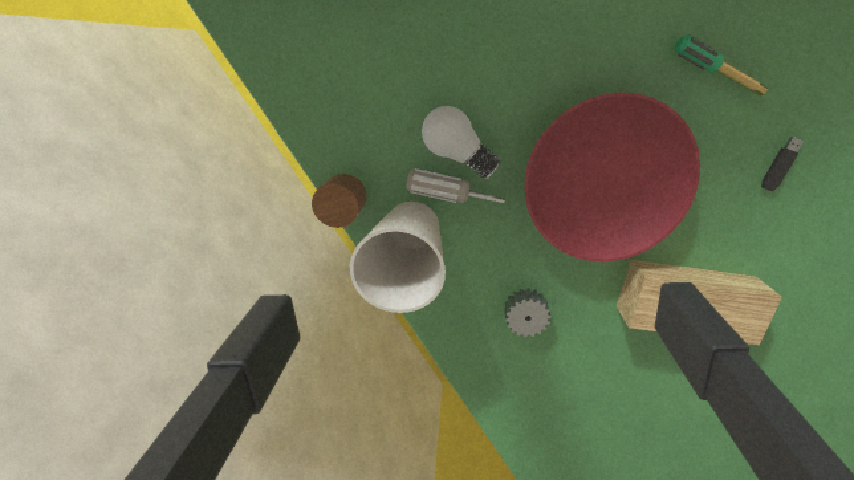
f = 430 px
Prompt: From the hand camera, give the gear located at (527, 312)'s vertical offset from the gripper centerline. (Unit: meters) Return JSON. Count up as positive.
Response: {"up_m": -0.199}

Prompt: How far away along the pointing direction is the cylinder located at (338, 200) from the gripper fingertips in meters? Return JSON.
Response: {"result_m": 0.270}

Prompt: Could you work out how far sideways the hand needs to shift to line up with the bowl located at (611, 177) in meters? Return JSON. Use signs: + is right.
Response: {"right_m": 0.139}

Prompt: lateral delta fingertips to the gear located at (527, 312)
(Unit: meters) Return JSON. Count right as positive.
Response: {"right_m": 0.059}

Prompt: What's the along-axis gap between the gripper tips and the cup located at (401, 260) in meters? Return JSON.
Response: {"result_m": 0.275}

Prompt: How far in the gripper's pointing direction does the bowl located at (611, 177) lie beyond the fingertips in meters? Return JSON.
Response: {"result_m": 0.301}

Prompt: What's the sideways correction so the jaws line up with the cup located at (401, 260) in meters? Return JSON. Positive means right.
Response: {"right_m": -0.070}

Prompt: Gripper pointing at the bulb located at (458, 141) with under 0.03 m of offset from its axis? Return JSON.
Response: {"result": true}

